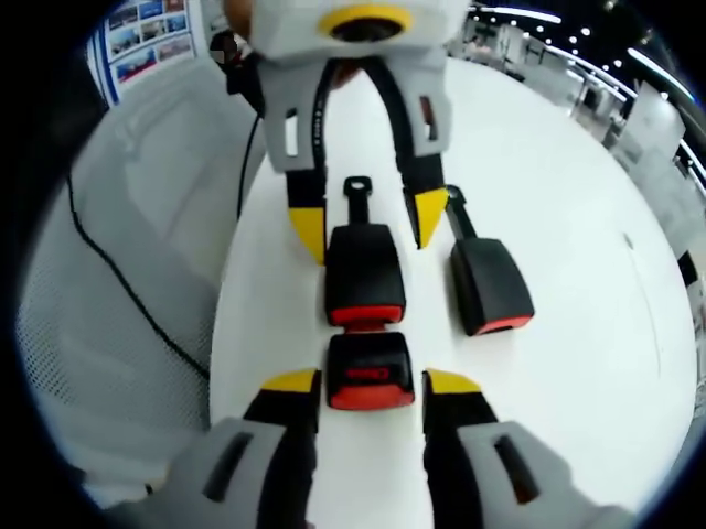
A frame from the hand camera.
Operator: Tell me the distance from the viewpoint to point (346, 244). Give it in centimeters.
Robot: 15.9 cm.
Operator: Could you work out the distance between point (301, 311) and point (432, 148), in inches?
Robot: 5.4 in.
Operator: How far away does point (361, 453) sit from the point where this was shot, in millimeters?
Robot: 116 mm.
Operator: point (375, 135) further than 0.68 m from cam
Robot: No.
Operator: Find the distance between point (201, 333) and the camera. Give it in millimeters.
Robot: 164 mm.
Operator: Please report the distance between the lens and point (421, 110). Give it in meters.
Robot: 0.099 m.
